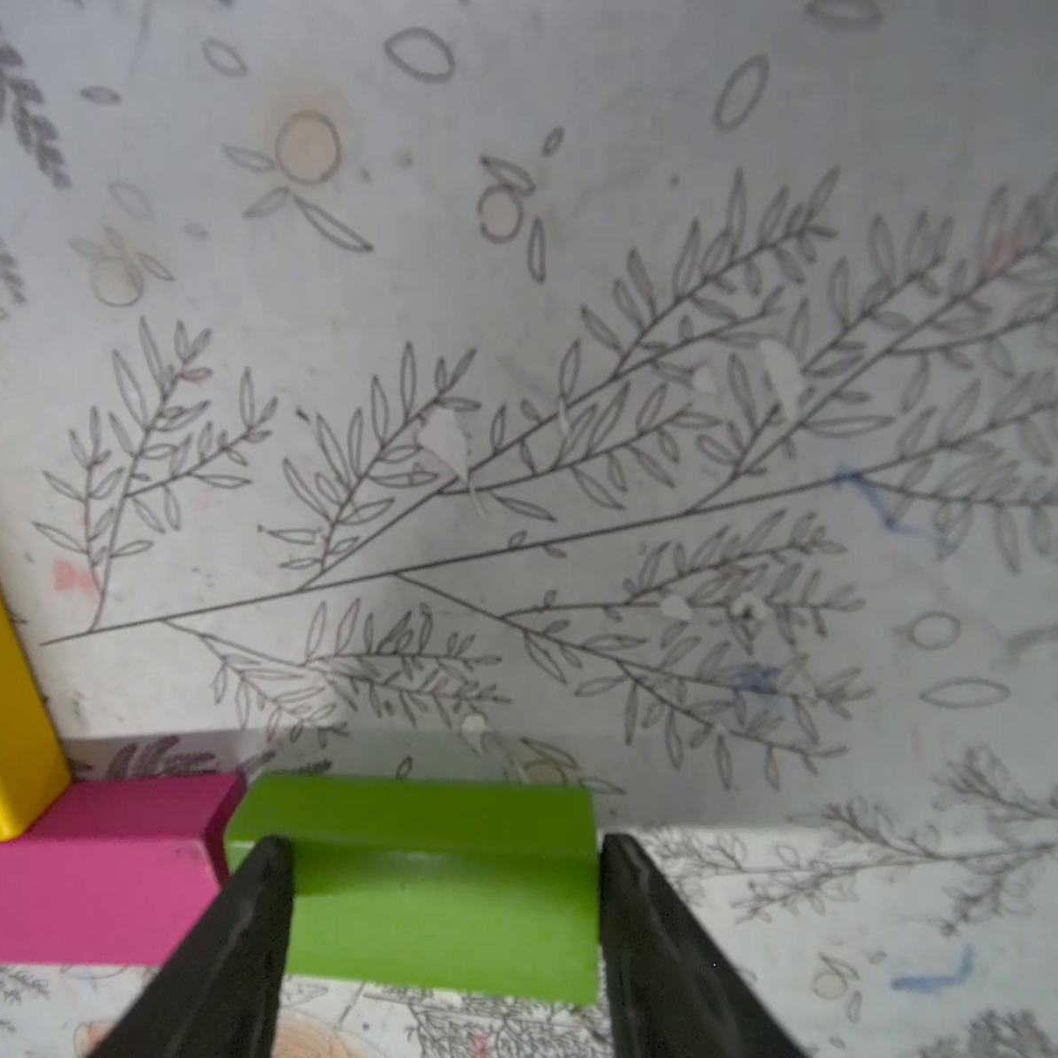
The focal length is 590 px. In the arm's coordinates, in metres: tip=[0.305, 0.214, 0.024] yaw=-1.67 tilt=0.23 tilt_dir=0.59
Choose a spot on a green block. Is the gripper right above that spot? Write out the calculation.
Green block: pixel (444, 875)
Where the gripper would land: (449, 866)
Offset right in the image ≈ -0.001 m
Offset up in the image ≈ 0.000 m
Image right, in the arm's axes = (cos(yaw), sin(yaw)) = (cos(-1.67), sin(-1.67)) = (-0.099, -0.995)
Image up, in the arm's axes = (-sin(yaw), cos(yaw)) = (0.995, -0.099)
Move = offset right * image right + offset up * image up = -0.001 * (-0.099, -0.995) + 0.000 * (0.995, -0.099) = (0.000, 0.001) m
Target = tip + move = (0.305, 0.214) + (0.000, 0.001) = (0.305, 0.215) m
Length of the move = sqrt(0.000^2 + 0.001^2) = 0.001 m
Lined up (within 0.02 m)? 0.001 < 0.02, so yes
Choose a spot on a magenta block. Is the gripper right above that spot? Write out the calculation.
Magenta block: pixel (97, 890)
Where the gripper would land: (449, 866)
Offset right in the image ≈ -0.063 m
Offset up in the image ≈ -0.012 m
Image right, in the arm's axes = (cos(yaw), sin(yaw)) = (cos(-1.67), sin(-1.67)) = (-0.099, -0.995)
Image up, in the arm's axes = (-sin(yaw), cos(yaw)) = (0.995, -0.099)
Move = offset right * image right + offset up * image up = -0.063 * (-0.099, -0.995) + (-0.012) * (0.995, -0.099) = (-0.006, 0.064) m
Target = tip + move = (0.305, 0.214) + (-0.006, 0.064) = (0.299, 0.278) m
Length of the move = sqrt((-0.006)^2 + 0.064^2) = 0.064 m
Lined up (within 0.02 m)? 0.064 >= 0.02, so no
